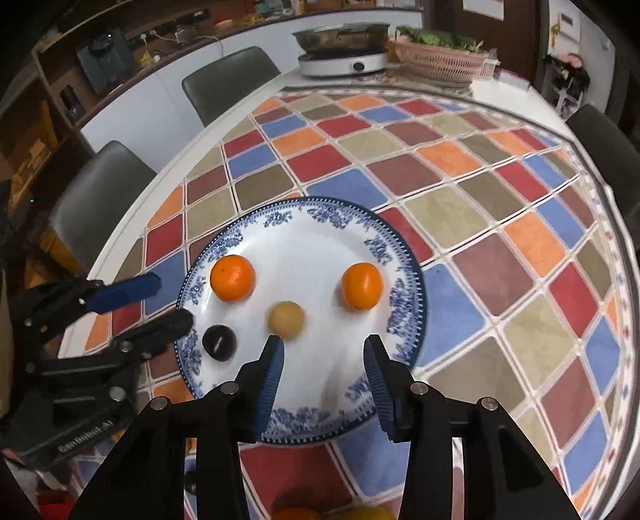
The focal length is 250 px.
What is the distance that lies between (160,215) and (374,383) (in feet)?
1.22

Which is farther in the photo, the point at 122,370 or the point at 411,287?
the point at 411,287

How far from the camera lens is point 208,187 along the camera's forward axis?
0.31 metres

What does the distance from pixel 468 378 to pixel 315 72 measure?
678 millimetres

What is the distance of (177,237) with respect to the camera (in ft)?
0.90

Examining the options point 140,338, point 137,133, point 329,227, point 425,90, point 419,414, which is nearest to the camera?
point 419,414

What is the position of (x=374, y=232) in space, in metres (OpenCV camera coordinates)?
(0.043, -0.037, 0.206)

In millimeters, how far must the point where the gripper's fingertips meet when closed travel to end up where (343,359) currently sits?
47

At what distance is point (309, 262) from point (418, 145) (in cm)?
22.4

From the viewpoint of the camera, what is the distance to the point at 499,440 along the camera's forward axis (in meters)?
0.05

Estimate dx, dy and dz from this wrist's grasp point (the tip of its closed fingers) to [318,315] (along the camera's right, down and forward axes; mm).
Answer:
(-5, -6, 59)

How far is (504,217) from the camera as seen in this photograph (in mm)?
205

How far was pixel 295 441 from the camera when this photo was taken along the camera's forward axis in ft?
0.45

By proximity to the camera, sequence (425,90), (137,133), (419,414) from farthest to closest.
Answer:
(137,133), (425,90), (419,414)

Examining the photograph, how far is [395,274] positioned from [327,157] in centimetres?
19.2

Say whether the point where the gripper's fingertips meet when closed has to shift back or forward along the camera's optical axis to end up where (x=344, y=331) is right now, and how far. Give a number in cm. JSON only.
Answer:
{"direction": "forward", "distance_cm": 5.0}

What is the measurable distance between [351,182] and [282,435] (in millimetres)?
250

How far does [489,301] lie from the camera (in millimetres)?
170

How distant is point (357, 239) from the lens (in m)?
0.21

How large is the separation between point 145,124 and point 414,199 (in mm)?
1015

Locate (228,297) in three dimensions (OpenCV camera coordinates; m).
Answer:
(-0.077, 0.017, 0.188)

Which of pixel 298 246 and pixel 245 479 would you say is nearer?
pixel 245 479

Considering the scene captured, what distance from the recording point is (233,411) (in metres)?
0.07

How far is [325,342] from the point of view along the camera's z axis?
17.8cm

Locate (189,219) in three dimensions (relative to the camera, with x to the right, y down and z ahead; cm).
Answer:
(-17.8, -7.5, 28.7)

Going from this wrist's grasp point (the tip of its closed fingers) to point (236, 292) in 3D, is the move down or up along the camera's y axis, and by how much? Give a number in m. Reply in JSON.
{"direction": "up", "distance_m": 0.023}
